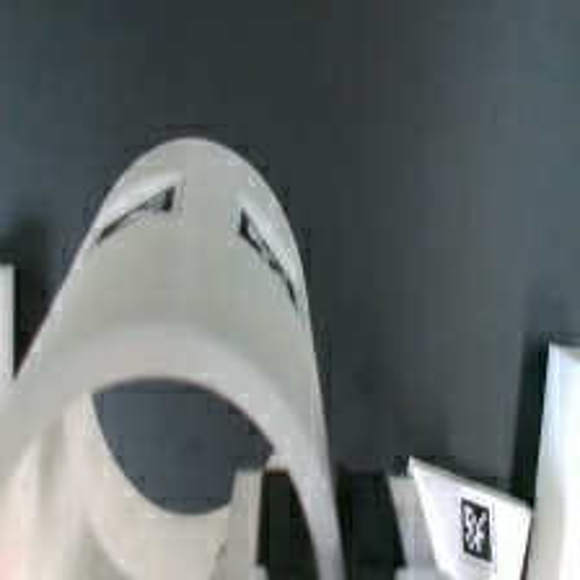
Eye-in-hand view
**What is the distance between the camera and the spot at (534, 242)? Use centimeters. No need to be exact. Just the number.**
28

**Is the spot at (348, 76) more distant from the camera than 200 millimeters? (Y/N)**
Y

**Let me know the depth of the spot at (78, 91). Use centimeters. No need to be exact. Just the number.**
25

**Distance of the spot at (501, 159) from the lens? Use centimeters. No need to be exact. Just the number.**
27

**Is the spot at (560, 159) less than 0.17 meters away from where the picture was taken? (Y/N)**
N

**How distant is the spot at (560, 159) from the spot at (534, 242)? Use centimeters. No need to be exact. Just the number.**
3

